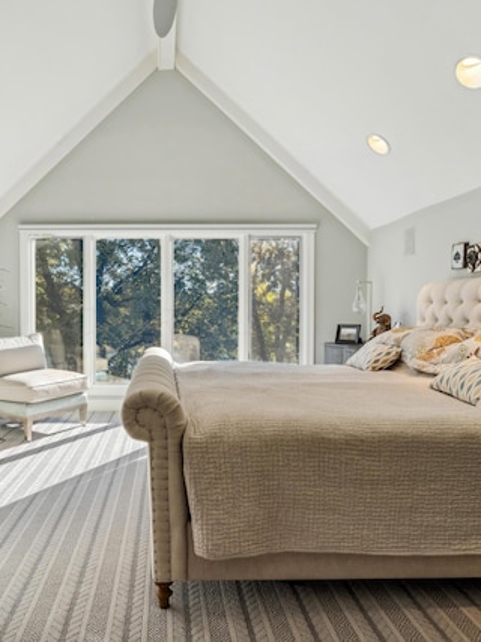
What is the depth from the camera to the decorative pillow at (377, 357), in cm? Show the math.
Edges: (347, 359), (399, 359)
Physical size parallel to the image plane ≈ 33.7 cm
Apparent size = 399 - 347 = 52 px
Focal length ≈ 530 px
Depth = focal length × physical size / apparent size = 530 × 33.7 / 52 = 343.5 cm
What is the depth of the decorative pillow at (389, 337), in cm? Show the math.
Edges: (365, 344), (413, 329)
Physical size parallel to the image plane ≈ 35.0 cm
Apparent size = √((413 - 365)² + (344 - 329)²) = 50 px
Depth = focal length × physical size / apparent size = 530 × 35.0 / 50 = 371.0 cm
